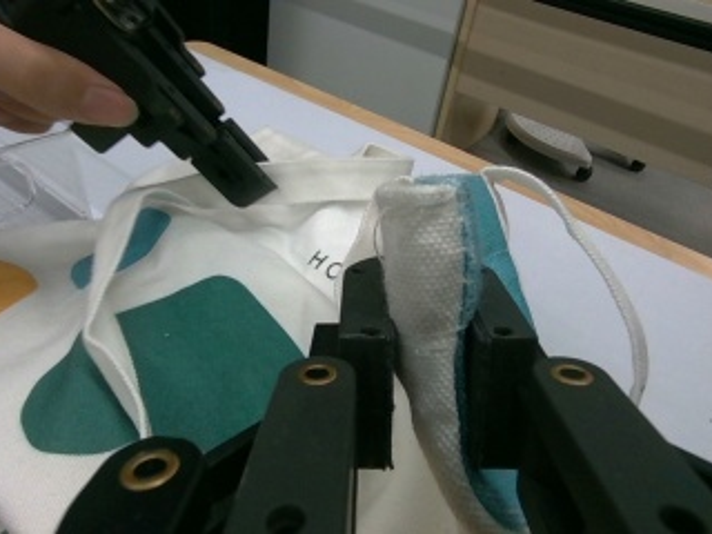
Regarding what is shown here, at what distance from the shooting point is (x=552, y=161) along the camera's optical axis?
1881 millimetres

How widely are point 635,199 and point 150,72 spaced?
75.19 inches

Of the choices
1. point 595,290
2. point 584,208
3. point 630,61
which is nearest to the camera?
point 595,290

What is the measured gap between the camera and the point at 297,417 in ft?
0.203

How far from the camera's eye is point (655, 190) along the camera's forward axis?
1.823 m

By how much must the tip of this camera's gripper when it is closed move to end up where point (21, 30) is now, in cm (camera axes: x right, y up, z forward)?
(-13.6, 9.4, 6.9)

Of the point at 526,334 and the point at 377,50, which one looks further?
the point at 377,50

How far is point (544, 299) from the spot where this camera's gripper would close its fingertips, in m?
0.277

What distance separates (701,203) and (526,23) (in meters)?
1.087

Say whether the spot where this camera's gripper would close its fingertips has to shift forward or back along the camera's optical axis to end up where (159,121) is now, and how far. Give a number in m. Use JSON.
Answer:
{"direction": "forward", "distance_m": 0.098}

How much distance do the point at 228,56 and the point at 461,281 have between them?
69.6 cm

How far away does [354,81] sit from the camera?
1.650m

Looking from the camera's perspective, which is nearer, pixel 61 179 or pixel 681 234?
pixel 61 179

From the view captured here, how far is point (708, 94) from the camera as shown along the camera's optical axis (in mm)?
1131

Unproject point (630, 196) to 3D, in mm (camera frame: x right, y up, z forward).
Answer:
(1024, 261, 1757)

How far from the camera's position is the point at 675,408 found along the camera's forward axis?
29.4 centimetres

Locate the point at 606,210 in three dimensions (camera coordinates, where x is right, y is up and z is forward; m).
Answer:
(0.878, 0.199, 1.658)

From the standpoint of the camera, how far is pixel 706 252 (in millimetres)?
1538

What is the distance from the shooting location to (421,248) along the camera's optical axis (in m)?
0.082

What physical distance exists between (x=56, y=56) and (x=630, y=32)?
1.351 meters

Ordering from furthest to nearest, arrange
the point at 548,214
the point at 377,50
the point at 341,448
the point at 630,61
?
the point at 377,50 → the point at 630,61 → the point at 548,214 → the point at 341,448

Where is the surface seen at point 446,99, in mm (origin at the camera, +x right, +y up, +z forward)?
(286, 532, 1518)

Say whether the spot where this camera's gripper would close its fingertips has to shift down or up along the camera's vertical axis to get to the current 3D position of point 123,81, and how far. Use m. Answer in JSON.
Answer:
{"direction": "up", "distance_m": 0.081}

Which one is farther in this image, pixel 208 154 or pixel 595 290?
pixel 595 290

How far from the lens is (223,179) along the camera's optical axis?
249mm

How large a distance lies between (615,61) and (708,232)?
821 millimetres

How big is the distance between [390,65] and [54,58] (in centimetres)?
149.8
